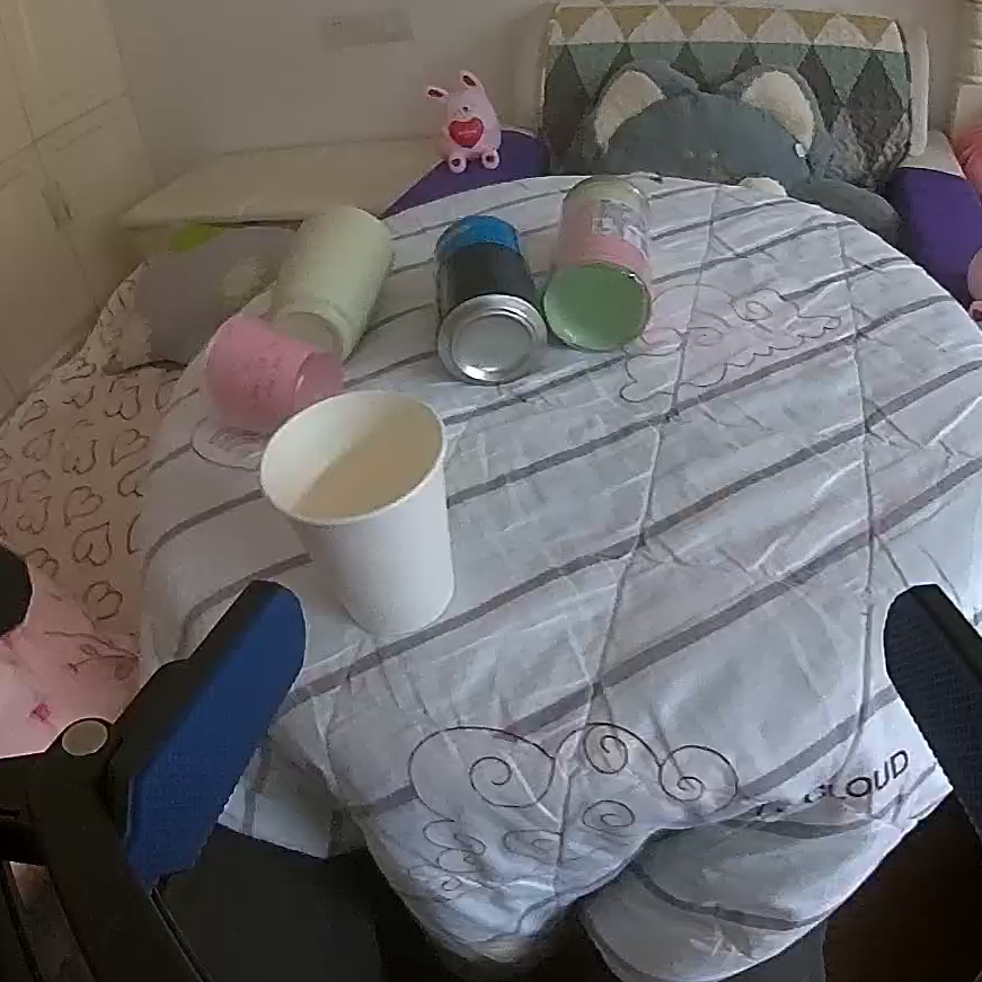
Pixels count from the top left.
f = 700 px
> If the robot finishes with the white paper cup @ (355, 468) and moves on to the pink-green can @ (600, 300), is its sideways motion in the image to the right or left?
right
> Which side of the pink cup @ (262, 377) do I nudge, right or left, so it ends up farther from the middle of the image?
right
